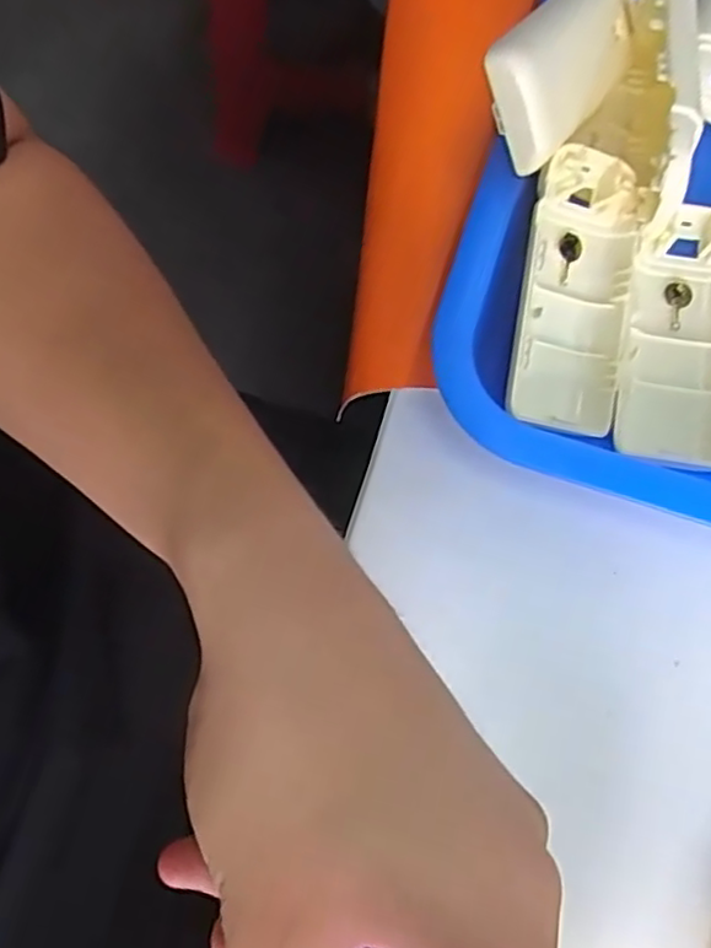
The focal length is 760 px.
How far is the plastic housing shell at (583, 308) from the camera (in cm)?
28.8
